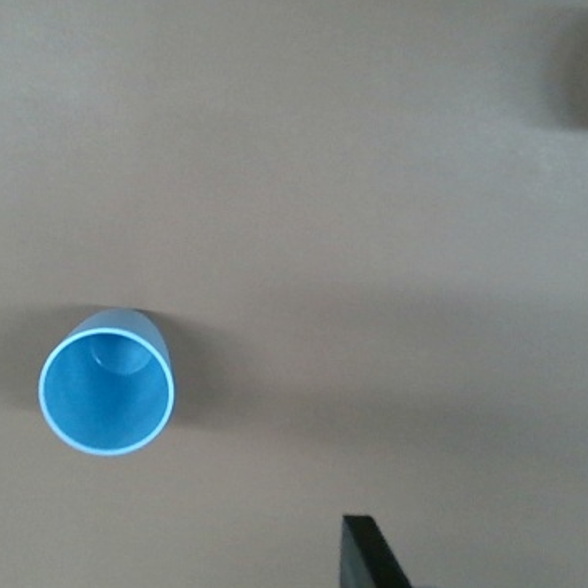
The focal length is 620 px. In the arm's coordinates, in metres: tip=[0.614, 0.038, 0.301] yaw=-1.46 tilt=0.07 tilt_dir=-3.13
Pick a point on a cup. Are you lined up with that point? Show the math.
Cup: pixel (106, 389)
Spot straight below the gripper: (188, 308)
Error right in the image ≈ -0.059 m
Error up in the image ≈ -0.055 m
Image right, in the arm's axes = (cos(yaw), sin(yaw)) = (cos(-1.46), sin(-1.46)) = (0.111, -0.994)
Image up, in the arm's axes = (-sin(yaw), cos(yaw)) = (0.994, 0.111)
Move = error right * image right + error up * image up = -0.059 * (0.111, -0.994) + (-0.055) * (0.994, 0.111) = (-0.061, 0.053) m
New position = tip + move = (0.614, 0.038) + (-0.061, 0.053) = (0.553, 0.091) m
Distance to move = sqrt((-0.061)^2 + 0.053^2) = 0.081 m
Lined up (within 0.02 m)? 0.081 >= 0.02, so no
